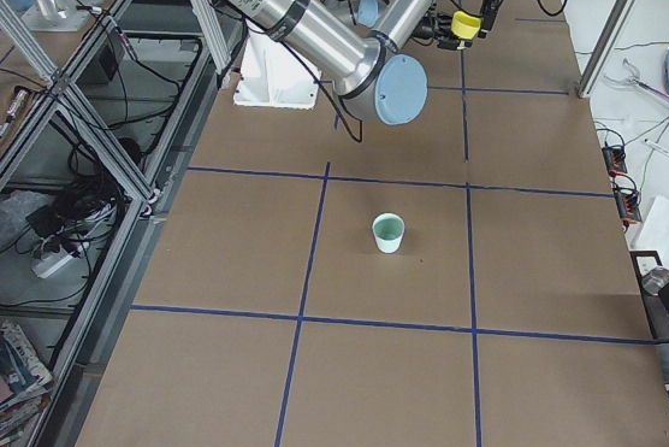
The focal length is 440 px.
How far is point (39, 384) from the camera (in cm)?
155.3
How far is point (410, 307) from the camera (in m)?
1.036
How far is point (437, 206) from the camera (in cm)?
119.9
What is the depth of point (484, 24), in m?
1.076
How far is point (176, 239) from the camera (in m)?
1.139
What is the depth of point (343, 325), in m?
1.013
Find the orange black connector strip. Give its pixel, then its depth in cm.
(627, 201), 128.3 cm
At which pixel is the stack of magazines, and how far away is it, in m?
(24, 380), 1.521 m
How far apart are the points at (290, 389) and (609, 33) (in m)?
1.232
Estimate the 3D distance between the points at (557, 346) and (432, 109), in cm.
77.5
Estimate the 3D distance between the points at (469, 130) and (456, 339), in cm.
64.1
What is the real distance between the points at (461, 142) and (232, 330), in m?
0.808
